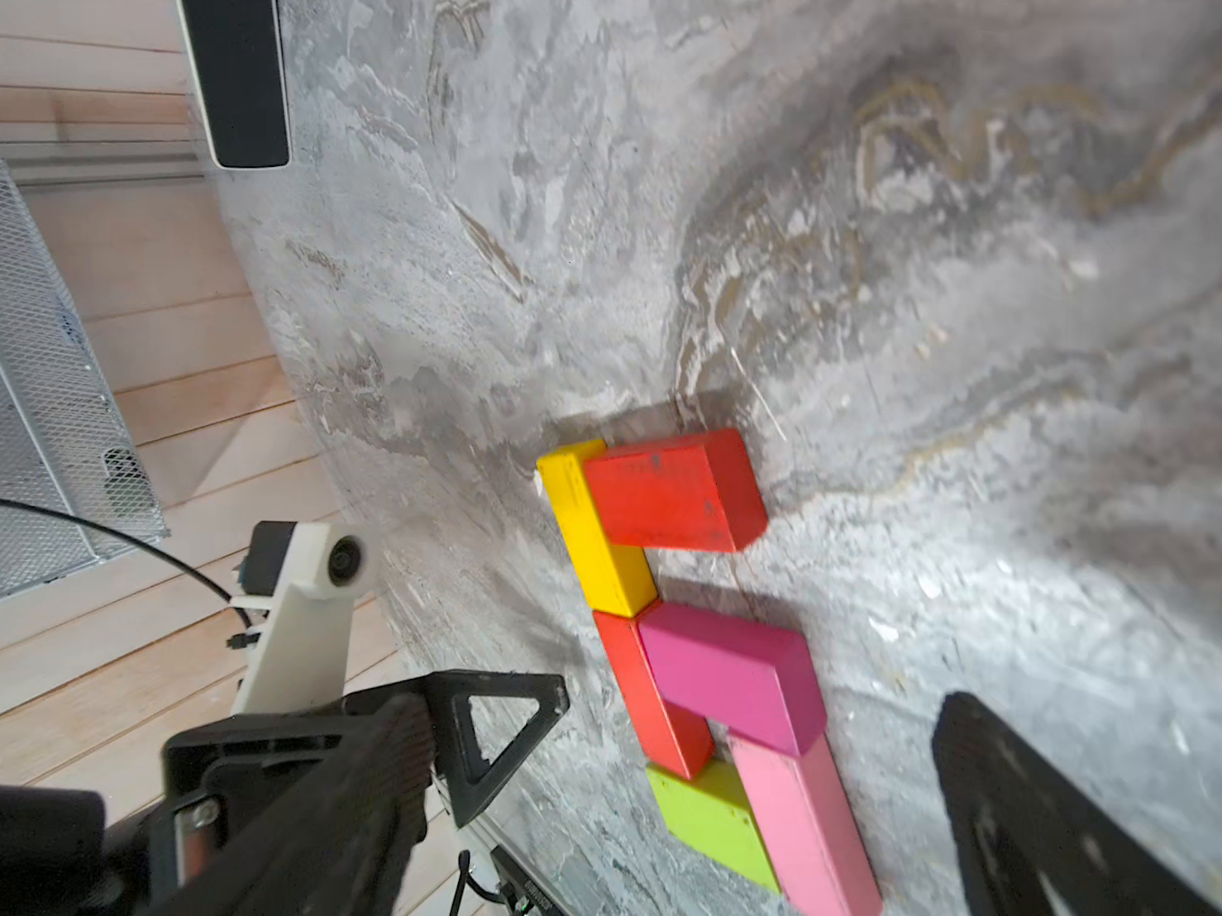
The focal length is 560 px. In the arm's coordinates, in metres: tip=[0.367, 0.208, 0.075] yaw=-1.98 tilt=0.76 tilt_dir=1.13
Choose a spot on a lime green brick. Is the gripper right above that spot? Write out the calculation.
Lime green brick: at (704, 807)
Spot straight below the gripper: (866, 552)
Offset right in the picture ~ -0.040 m
Offset up in the picture ~ -0.126 m
Picture right, in the arm's axes = (cos(yaw), sin(yaw)) = (cos(-1.98), sin(-1.98)) = (-0.398, -0.917)
Picture up, in the arm's axes = (-sin(yaw), cos(yaw)) = (0.917, -0.398)
Move = offset right * picture right + offset up * picture up = -0.040 * (-0.398, -0.917) + (-0.126) * (0.917, -0.398) = (-0.100, 0.087) m
New position = tip + move = (0.367, 0.208) + (-0.100, 0.087) = (0.267, 0.295) m
Length of the move = sqrt((-0.100)**2 + 0.087**2) = 0.133 m
Lined up (within 0.02 m)? 0.133 >= 0.02, so no
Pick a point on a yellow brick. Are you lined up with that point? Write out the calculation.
Yellow brick: at (615, 576)
Spot straight below the gripper: (866, 552)
Offset right in the picture ~ -0.083 m
Offset up in the picture ~ -0.048 m
Picture right, in the arm's axes = (cos(yaw), sin(yaw)) = (cos(-1.98), sin(-1.98)) = (-0.398, -0.917)
Picture up, in the arm's axes = (-sin(yaw), cos(yaw)) = (0.917, -0.398)
Move = offset right * picture right + offset up * picture up = -0.083 * (-0.398, -0.917) + (-0.048) * (0.917, -0.398) = (-0.011, 0.095) m
New position = tip + move = (0.367, 0.208) + (-0.011, 0.095) = (0.356, 0.303) m
Length of the move = sqrt((-0.011)**2 + 0.095**2) = 0.096 m
Lined up (within 0.02 m)? 0.096 >= 0.02, so no
